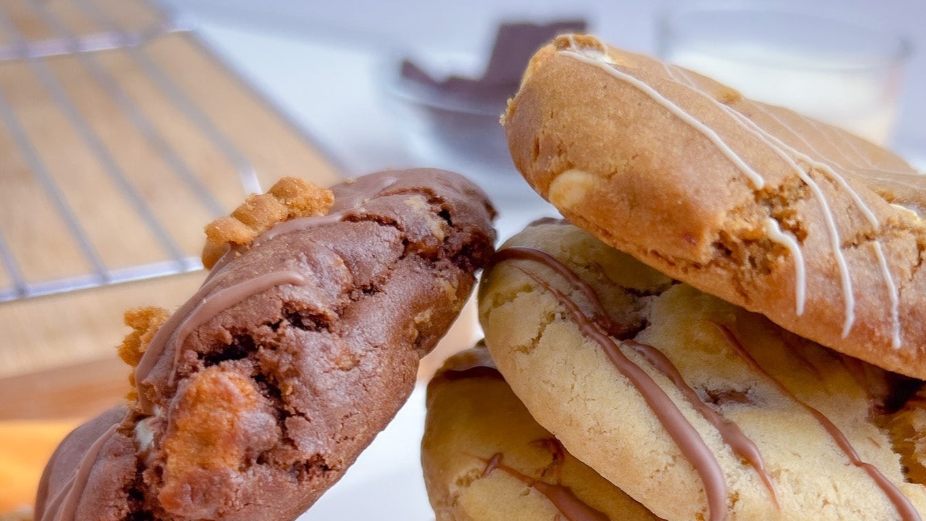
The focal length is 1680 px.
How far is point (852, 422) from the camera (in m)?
0.239
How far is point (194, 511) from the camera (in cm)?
22.4
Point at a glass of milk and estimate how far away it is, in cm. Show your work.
Position in the image: (795, 60)
Opposite edges: (658, 25), (899, 90)
Apparent size = sqrt((899 - 658)^2 + (90 - 25)^2) = 250 px
True size ≈ 7.0 cm
Depth = focal length * true size / apparent size = 1680 * 7.0 / 250 = 47.0 cm
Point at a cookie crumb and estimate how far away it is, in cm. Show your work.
Position in the image: (265, 215)
Opposite edges: (203, 247), (321, 186)
Apparent size = sqrt((321 - 203)^2 + (247 - 186)^2) = 133 px
True size ≈ 1.9 cm
Depth = focal length * true size / apparent size = 1680 * 1.9 / 133 = 24.0 cm
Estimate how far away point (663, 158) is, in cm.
21.9
